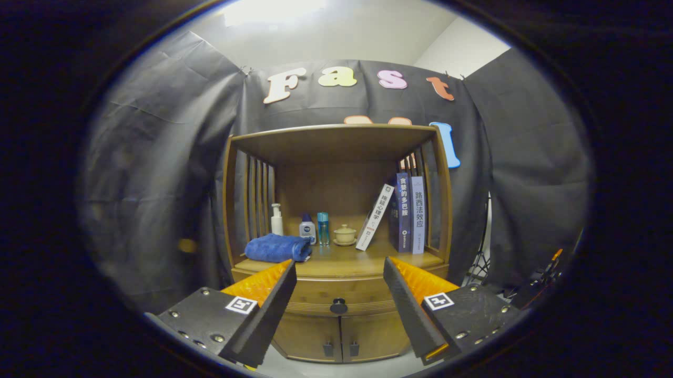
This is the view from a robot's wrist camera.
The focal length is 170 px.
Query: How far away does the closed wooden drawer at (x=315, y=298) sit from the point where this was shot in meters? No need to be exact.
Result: 0.34 meters
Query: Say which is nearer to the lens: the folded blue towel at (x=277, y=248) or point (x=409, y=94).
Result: The folded blue towel at (x=277, y=248)
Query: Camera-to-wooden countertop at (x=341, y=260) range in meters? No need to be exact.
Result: 0.45 meters
